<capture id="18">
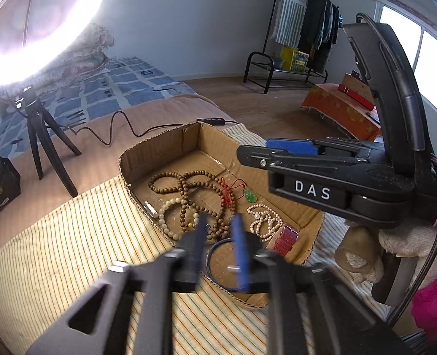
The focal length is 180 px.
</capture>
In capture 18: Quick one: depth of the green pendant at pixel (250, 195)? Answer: 11.4 inches.
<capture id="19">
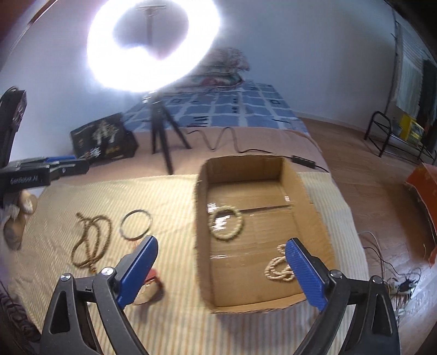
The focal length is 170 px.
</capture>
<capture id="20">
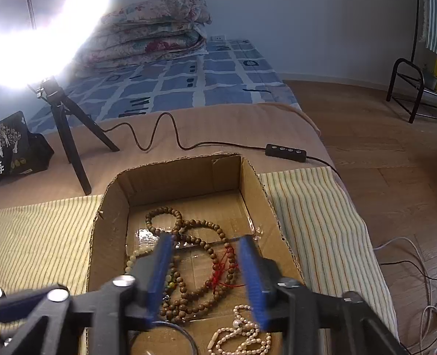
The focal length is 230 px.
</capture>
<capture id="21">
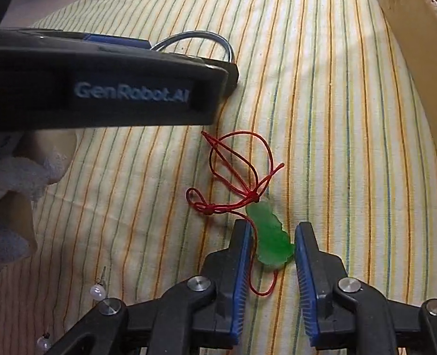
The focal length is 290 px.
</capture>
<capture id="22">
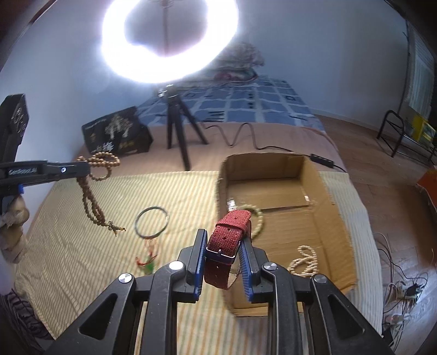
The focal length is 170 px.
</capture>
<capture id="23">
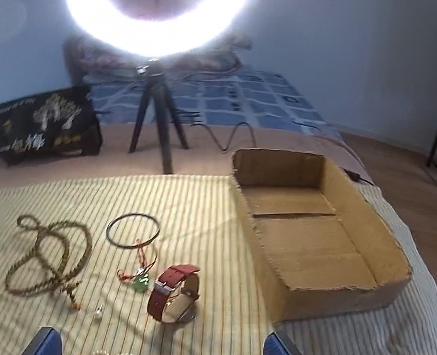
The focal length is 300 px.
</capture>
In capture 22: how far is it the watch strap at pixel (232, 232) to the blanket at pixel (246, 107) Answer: 28.2 inches.
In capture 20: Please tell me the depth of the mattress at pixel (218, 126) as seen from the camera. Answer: 17.5 inches.
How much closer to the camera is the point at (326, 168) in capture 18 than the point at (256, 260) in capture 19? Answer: 6.1 inches.
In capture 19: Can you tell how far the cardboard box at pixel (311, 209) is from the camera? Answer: 9.3 inches.
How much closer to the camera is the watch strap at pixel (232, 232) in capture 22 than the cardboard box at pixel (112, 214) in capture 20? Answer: 5.4 inches.
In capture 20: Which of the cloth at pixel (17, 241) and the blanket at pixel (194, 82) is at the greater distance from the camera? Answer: The blanket.
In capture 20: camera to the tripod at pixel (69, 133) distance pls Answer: 11.9 inches.
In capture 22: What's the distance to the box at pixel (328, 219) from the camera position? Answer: 8.9 inches.
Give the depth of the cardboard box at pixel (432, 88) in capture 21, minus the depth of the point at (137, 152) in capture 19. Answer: -15.2 inches.
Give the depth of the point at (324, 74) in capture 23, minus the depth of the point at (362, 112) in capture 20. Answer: 20.9 inches.
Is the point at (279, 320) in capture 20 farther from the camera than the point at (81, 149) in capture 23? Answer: No.
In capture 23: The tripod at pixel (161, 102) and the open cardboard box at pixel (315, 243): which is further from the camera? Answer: The tripod.
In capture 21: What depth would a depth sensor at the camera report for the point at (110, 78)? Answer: 2.7 inches.
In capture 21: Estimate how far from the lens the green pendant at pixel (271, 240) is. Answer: 4.7 inches.
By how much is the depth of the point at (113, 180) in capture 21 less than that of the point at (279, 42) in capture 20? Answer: 46.2 inches.
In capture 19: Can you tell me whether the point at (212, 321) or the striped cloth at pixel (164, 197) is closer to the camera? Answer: The point at (212, 321).
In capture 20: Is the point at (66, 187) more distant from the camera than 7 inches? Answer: Yes.
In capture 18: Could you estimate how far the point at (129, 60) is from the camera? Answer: 39.6 inches.
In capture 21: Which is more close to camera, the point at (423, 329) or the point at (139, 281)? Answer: The point at (423, 329).
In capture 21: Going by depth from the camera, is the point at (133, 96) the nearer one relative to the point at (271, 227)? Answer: Yes.
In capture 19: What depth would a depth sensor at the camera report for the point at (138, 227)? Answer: 11.4 inches.
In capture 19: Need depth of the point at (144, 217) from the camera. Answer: 12.0 inches.
